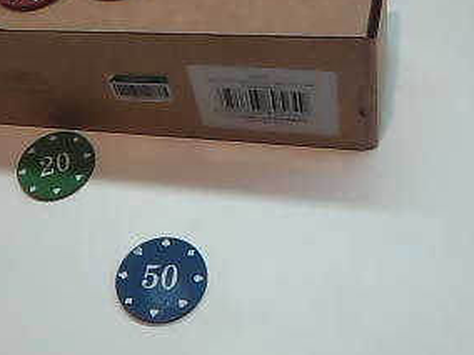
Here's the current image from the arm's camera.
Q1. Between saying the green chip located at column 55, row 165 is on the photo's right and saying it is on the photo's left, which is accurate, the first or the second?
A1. the second

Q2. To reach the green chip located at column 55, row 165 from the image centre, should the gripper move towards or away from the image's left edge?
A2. towards

